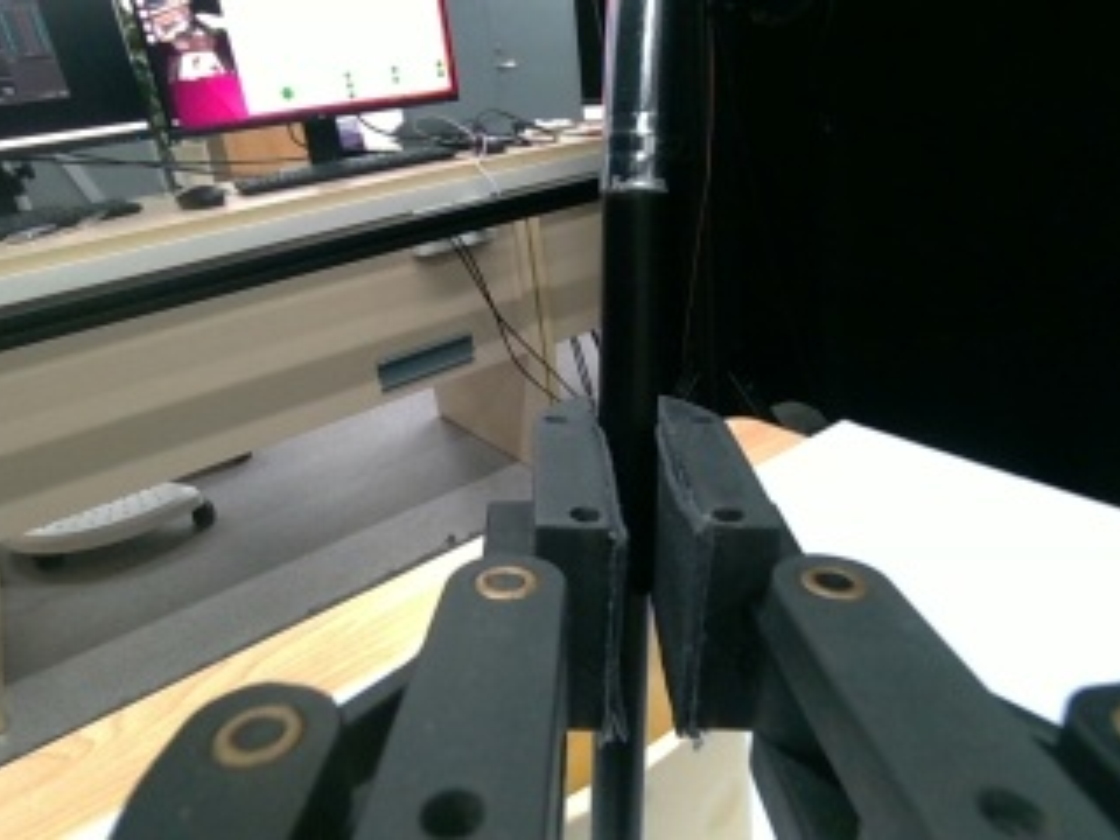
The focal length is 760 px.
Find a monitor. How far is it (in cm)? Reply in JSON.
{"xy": [260, 61], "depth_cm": 152.8}
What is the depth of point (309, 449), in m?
2.173
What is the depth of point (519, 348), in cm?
164.6
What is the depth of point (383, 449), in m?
2.110
